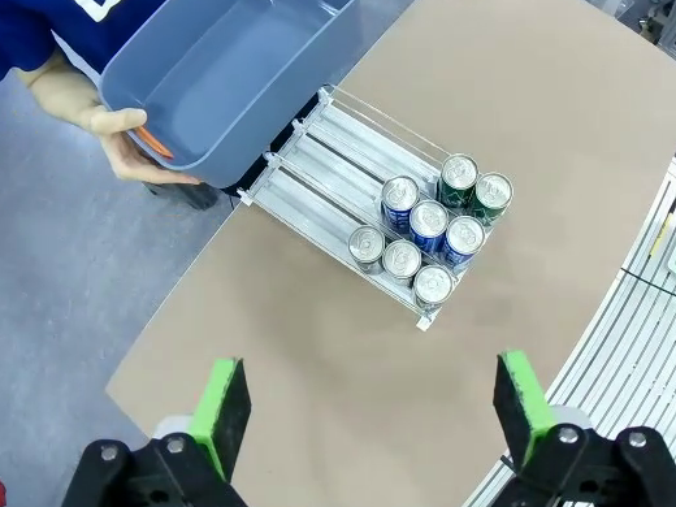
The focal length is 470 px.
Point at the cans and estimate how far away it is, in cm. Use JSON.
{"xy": [429, 234], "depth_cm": 60.3}
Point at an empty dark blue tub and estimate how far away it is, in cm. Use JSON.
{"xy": [221, 47], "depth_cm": 57.8}
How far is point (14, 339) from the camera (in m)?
1.629
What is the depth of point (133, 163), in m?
0.511
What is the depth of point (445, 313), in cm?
71.6
